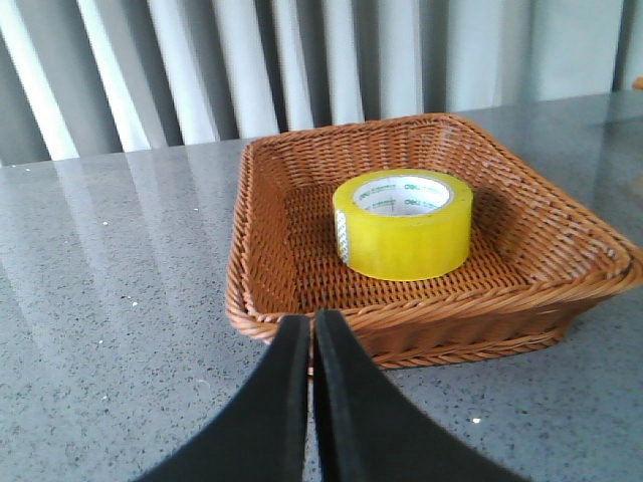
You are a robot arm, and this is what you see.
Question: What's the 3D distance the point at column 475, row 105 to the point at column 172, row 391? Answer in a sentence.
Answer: The straight-line distance between the point at column 475, row 105 and the point at column 172, row 391 is 0.632 m.

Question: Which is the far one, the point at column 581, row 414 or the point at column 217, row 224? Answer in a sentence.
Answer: Between the point at column 581, row 414 and the point at column 217, row 224, the object deeper in the scene is the point at column 217, row 224.

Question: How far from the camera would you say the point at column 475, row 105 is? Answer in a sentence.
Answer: The distance from the camera to the point at column 475, row 105 is 0.768 m.

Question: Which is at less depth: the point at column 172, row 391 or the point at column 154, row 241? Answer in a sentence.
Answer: Looking at the point at column 172, row 391 and the point at column 154, row 241, the camera sits closer to the point at column 172, row 391.

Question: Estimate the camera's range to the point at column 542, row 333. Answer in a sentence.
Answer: The range from the camera to the point at column 542, row 333 is 0.300 m.

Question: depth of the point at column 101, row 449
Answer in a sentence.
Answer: In camera coordinates, the point at column 101, row 449 has a depth of 0.279 m.

